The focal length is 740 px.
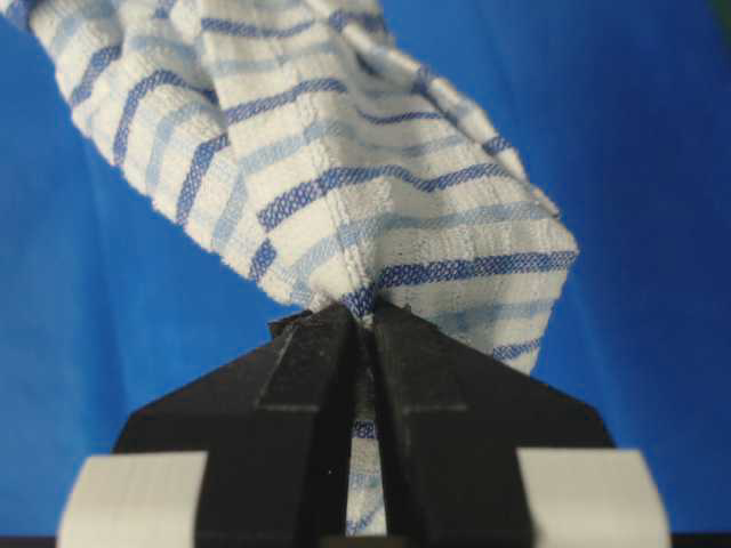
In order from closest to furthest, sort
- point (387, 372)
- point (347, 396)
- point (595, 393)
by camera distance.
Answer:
point (387, 372)
point (347, 396)
point (595, 393)

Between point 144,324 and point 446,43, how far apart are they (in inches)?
10.37

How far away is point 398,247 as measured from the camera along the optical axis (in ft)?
0.48

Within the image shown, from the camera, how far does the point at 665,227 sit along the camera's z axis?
1.481 ft

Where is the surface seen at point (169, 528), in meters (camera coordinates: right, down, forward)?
(-0.020, 0.025, 0.076)

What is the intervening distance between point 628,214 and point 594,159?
41 mm

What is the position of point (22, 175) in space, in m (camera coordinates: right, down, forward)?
(-0.213, -0.069, 0.466)

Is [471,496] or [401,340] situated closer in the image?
[471,496]

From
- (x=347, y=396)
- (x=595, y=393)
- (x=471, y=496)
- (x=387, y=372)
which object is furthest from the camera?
(x=595, y=393)

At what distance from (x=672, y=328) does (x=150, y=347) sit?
0.31 m

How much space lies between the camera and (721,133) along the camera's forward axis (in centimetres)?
46.7

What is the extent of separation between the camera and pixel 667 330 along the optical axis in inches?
17.06

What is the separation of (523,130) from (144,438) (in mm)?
427

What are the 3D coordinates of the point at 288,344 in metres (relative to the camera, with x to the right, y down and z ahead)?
(-0.012, 0.009, 0.118)

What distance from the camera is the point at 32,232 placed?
45.6 centimetres

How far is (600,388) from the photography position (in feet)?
1.40

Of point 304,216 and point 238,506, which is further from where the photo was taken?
point 304,216

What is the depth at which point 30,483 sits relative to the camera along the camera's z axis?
415mm

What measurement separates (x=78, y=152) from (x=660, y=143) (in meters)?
0.37

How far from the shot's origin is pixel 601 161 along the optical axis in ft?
1.52

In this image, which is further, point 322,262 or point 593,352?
point 593,352

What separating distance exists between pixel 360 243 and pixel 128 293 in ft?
1.11

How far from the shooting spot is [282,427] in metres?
0.08
